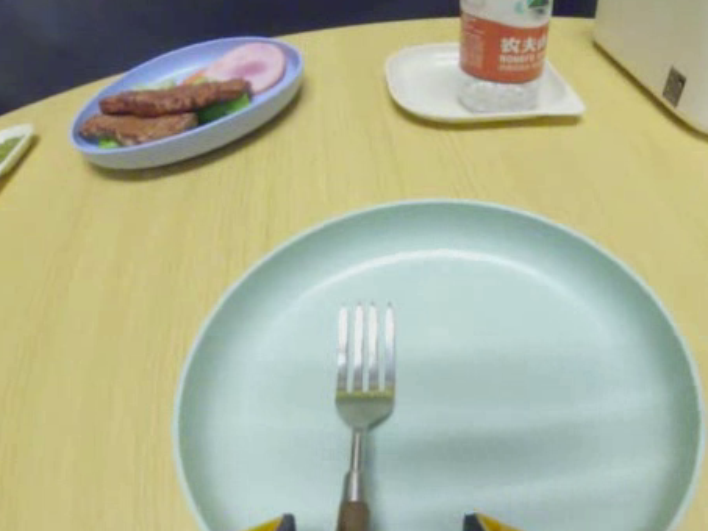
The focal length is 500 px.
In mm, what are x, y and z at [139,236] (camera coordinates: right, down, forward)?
(-139, -24, 306)

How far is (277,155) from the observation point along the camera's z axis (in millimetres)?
348

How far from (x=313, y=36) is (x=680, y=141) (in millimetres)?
398

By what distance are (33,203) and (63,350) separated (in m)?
0.194

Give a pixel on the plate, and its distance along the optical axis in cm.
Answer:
(560, 363), 20.2 cm

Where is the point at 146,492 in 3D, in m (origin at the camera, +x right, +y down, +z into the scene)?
(-0.092, 0.109, 0.183)

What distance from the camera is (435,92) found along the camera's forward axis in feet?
1.245

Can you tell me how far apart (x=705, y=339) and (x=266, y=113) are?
33.3cm

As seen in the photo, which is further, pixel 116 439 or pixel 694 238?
pixel 694 238

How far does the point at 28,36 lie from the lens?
522mm

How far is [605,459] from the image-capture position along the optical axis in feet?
0.546

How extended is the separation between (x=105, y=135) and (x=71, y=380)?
243 millimetres

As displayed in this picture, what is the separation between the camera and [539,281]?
9.14 inches

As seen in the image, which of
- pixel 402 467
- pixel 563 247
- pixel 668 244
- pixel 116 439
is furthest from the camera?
pixel 668 244

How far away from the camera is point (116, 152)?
1.091 feet

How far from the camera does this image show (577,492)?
15.9 centimetres

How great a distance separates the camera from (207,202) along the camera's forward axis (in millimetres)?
320

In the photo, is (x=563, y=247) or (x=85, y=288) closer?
(x=563, y=247)

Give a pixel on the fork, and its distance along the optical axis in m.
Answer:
(355, 486), 0.163 m
